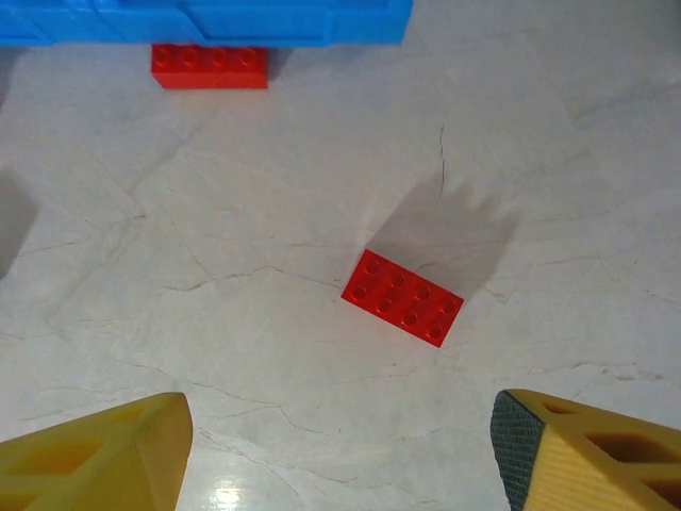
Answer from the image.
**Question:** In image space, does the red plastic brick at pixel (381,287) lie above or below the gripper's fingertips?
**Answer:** above

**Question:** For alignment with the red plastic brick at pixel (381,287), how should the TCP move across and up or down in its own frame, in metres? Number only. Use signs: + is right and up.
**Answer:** (0.024, -0.047)

